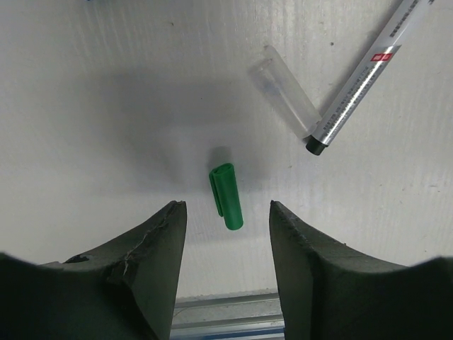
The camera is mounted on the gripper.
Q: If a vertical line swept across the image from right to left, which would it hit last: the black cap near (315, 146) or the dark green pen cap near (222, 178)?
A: The dark green pen cap.
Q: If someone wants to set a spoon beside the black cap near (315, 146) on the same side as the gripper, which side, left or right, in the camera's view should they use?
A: Left.
